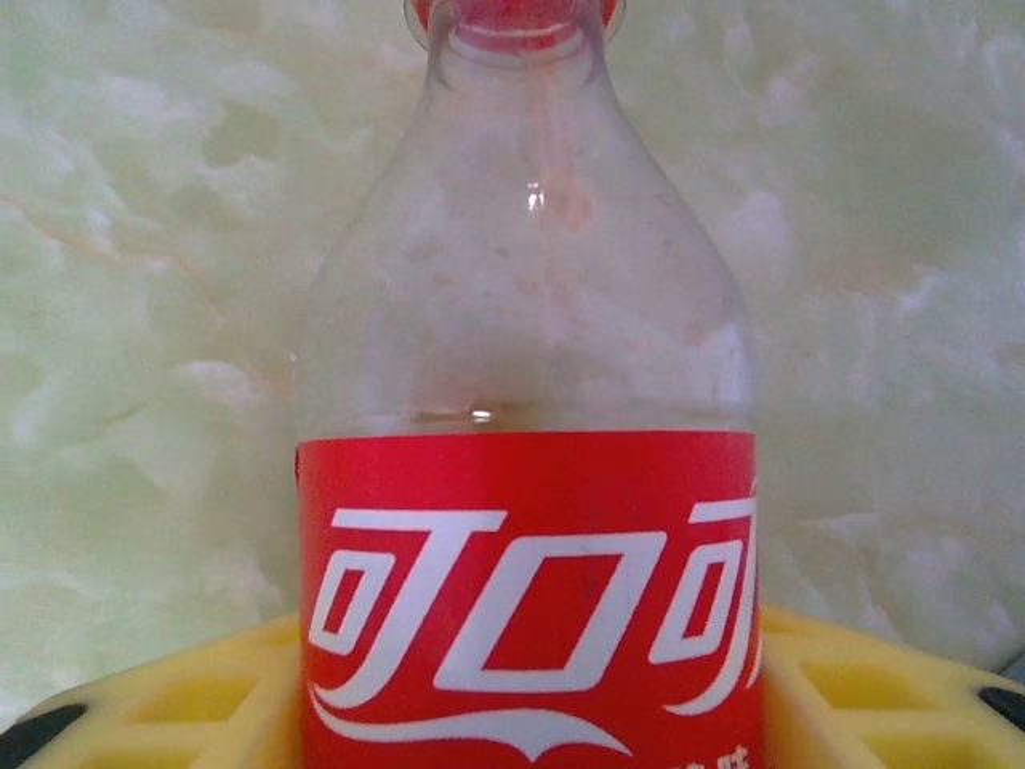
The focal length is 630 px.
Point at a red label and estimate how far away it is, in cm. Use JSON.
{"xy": [529, 599], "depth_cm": 5.8}
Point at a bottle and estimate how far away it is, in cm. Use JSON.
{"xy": [524, 460], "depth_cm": 5.9}
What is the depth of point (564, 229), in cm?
7.4
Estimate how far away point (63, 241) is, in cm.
10.2
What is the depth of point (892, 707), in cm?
6.8
